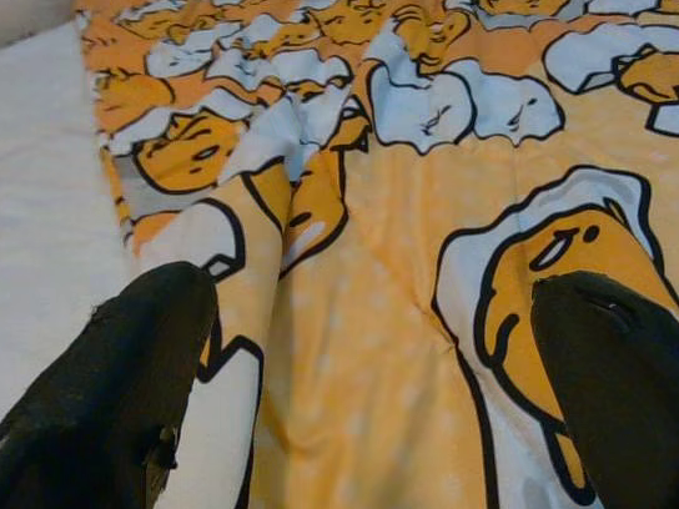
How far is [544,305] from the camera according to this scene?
100mm

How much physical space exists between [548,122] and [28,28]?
3.309 feet

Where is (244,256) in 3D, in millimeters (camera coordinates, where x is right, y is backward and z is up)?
(-52, -279, -1)

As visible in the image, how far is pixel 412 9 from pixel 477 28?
0.256 feet

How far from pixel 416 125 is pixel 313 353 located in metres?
0.239

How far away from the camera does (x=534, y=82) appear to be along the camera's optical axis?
45.3cm

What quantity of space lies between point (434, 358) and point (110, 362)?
0.704ft

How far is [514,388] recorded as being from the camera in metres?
0.234

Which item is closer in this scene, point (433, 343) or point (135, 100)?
point (433, 343)

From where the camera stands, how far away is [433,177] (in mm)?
372

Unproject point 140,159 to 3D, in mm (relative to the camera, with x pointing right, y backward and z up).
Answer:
(-190, -486, 91)

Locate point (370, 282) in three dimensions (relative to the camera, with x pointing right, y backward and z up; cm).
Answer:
(1.8, -30.6, -1.7)

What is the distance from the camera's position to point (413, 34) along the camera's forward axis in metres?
0.560

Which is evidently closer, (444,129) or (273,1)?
(444,129)

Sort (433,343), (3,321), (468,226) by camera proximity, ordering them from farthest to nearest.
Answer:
(3,321) > (468,226) > (433,343)

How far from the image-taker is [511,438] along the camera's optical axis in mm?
228

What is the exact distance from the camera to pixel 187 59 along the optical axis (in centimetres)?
68.2

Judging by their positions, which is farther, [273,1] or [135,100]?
[273,1]

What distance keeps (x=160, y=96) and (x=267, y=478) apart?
0.505 meters

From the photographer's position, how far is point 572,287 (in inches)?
3.61

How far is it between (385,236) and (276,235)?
0.072 meters

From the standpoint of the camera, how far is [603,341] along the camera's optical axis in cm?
8.0

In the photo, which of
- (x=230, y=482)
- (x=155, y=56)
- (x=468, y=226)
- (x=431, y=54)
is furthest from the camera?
(x=155, y=56)
